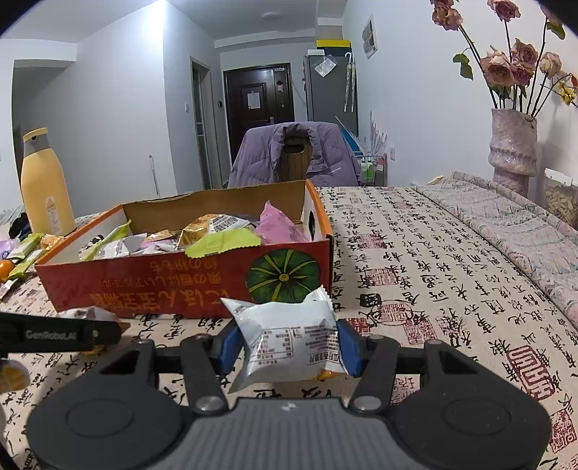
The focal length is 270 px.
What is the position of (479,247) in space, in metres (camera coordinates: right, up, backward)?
(0.271, 0.020, -0.314)

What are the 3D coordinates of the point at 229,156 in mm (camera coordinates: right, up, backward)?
(-1077, 1880, -4483)

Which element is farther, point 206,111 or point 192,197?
point 206,111

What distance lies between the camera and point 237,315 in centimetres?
12.6

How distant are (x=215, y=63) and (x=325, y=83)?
232.0cm

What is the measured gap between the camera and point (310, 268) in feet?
0.667

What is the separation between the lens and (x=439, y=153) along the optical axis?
40.08 inches

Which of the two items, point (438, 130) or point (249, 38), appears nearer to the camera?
point (438, 130)

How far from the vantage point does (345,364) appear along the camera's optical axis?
107mm

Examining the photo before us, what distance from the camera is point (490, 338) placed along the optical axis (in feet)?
0.562

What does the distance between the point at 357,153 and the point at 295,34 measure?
301.0cm

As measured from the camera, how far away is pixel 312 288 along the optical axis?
21.3cm

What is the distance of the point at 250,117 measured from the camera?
4152mm

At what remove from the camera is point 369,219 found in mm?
426

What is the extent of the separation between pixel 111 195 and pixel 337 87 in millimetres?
2857

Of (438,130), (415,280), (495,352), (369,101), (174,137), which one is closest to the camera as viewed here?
(495,352)

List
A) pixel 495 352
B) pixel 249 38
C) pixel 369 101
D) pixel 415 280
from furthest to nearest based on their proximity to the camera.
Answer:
pixel 249 38 > pixel 369 101 > pixel 415 280 > pixel 495 352

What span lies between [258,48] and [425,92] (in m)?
3.921

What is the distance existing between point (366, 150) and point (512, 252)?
7.881 feet

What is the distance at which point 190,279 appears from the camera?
20.6cm

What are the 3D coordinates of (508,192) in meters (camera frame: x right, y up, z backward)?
(0.490, 0.155, -0.439)

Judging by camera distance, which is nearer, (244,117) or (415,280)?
(415,280)

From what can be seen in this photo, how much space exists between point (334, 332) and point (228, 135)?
4.868 metres
